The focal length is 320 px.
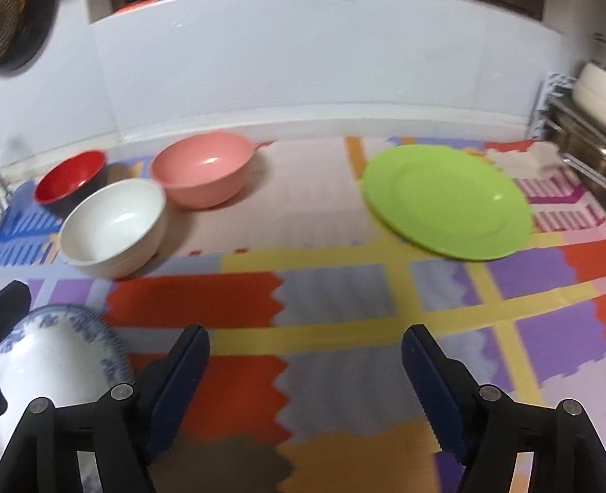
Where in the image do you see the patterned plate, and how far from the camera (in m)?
(54, 360), 0.220 m

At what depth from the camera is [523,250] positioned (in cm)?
30.3

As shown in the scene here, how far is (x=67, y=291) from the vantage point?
0.920 feet

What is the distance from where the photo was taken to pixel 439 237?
31.1 centimetres

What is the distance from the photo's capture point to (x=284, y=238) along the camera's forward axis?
32.7cm

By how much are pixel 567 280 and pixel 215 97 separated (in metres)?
0.517

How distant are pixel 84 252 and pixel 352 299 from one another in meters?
0.287

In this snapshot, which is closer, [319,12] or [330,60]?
[319,12]

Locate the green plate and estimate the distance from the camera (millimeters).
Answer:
(448, 201), 359 millimeters

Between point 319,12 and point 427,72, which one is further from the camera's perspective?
point 427,72

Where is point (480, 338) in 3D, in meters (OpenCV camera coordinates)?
(0.153, 0.080, 0.236)

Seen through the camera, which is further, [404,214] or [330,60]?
[330,60]

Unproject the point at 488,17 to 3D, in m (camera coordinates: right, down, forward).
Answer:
(0.279, -0.343, 0.323)

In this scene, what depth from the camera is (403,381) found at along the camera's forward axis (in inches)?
8.55

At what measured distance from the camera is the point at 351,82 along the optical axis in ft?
1.347

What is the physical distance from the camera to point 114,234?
1.060 feet

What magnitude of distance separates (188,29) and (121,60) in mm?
110

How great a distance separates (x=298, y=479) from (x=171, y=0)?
20.43 inches

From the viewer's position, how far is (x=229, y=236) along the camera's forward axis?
331 millimetres
